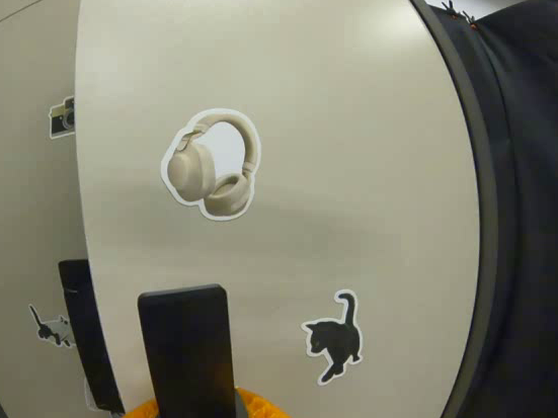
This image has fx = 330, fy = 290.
Please give distance of the surface at x=383, y=331 from the surface at x=97, y=268.
Answer:
Around 13.5 cm.
What's the distance from my viewpoint to the surface at x=217, y=404?
Answer:
9.1 cm, roughly.
Is the surface at x=276, y=174 or the surface at x=435, y=264 the nearer one?
Answer:
The nearer one is the surface at x=276, y=174.
Depth to the surface at x=146, y=286, please.
Answer:
About 11.2 cm.
How far is the surface at x=97, y=268 from where the picture was taken?
Answer:
Roughly 10.6 cm from the viewpoint.
